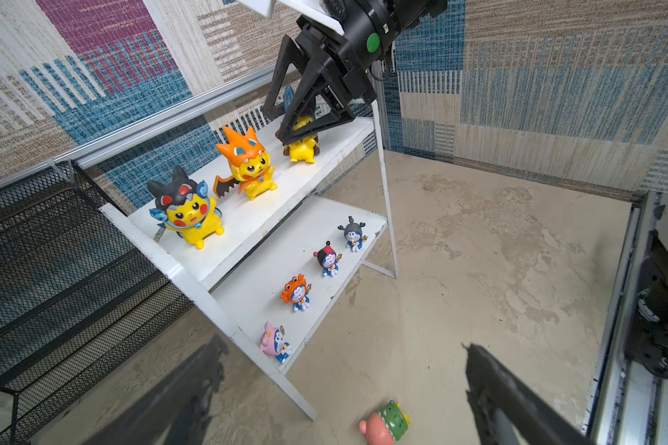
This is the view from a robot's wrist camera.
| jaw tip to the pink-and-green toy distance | 13 inches |
